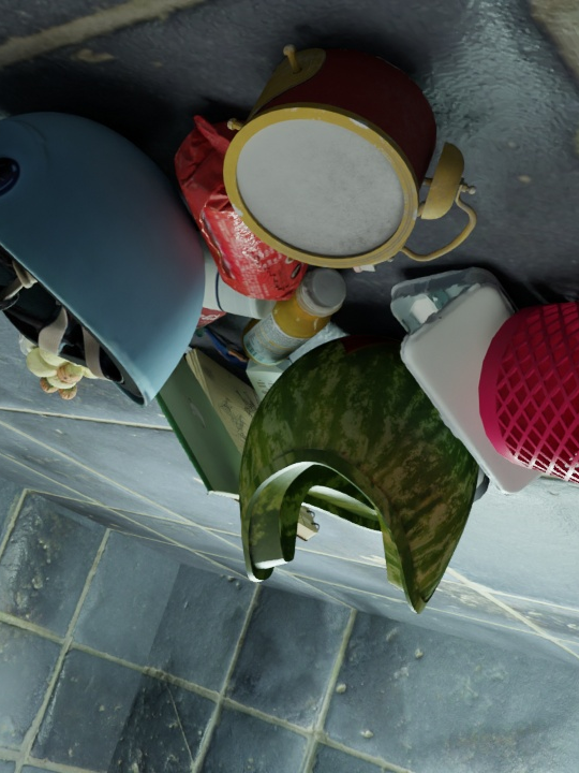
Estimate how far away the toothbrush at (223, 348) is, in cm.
112.9
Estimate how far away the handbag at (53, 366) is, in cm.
113.2
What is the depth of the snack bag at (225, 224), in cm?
72.6
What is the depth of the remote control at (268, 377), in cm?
116.4
